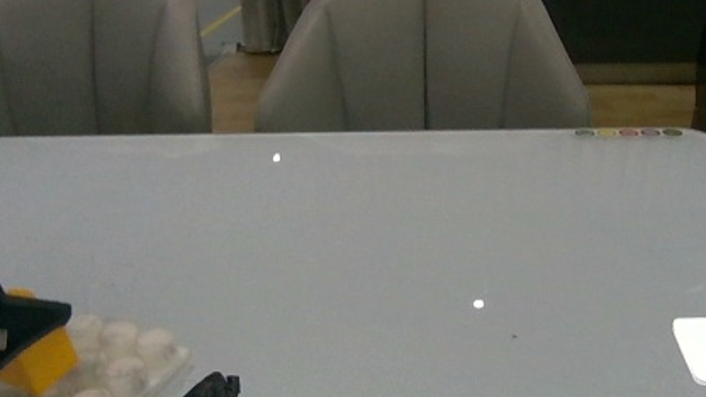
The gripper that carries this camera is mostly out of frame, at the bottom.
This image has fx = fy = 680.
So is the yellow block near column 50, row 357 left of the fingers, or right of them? left
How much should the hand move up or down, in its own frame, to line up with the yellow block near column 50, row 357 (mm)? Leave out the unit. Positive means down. 203
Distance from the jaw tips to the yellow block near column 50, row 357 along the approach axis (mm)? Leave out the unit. 238
